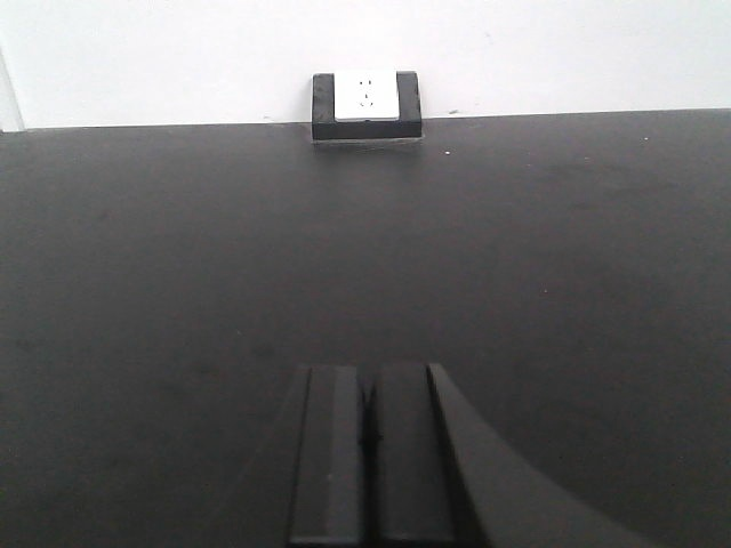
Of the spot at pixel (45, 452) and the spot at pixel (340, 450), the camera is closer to the spot at pixel (340, 450).
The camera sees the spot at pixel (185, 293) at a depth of 432 mm.
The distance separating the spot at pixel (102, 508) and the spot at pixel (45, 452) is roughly 56 mm.
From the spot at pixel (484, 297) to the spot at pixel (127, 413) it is 250 mm.
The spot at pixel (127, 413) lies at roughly 324 mm from the camera.
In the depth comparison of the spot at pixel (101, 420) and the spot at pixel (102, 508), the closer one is the spot at pixel (102, 508).
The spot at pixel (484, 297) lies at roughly 418 mm from the camera.
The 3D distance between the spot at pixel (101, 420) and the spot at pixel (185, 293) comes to 129 mm.
